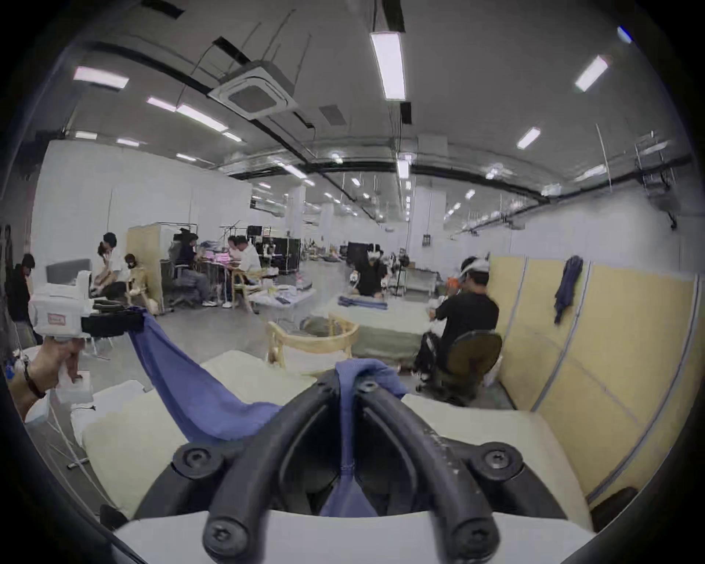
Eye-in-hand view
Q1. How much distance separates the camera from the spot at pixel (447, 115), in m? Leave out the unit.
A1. 4.29

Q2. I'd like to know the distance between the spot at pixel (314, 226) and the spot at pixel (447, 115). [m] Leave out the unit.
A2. 6.39

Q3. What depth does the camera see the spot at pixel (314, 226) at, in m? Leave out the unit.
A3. 8.37

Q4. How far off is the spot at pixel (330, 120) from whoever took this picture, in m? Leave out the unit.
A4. 5.37

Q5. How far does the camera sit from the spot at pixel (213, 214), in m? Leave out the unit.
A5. 4.71

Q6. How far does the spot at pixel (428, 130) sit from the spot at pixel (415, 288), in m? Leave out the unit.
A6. 5.23

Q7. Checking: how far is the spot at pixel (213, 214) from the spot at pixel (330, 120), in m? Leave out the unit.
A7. 4.62

